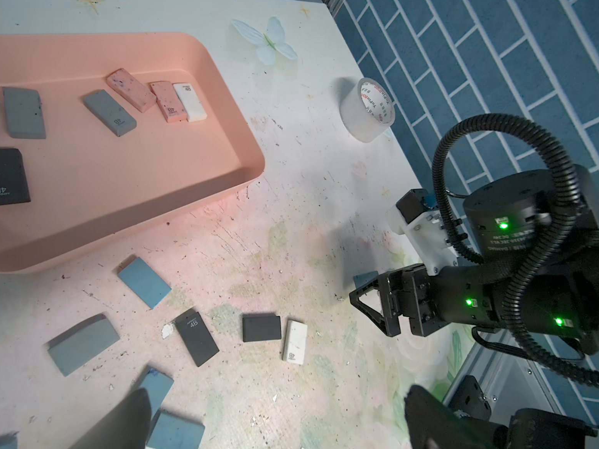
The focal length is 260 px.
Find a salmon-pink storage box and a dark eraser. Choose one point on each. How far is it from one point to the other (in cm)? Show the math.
Salmon-pink storage box: at (107, 184), depth ≈ 26.3 cm
Dark eraser: at (7, 189), depth ≈ 22.0 cm
Difference across the image ≈ 5.9 cm
Depth difference = 26.3 - 22.0 = 4.3 cm
Distance = sqrt(difference across the image^2 + depth difference^2) = sqrt(5.9^2 + 4.3^2) = 7.3 cm
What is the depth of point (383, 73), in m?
0.579
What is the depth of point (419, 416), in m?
0.083
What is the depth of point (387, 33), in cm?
54.8
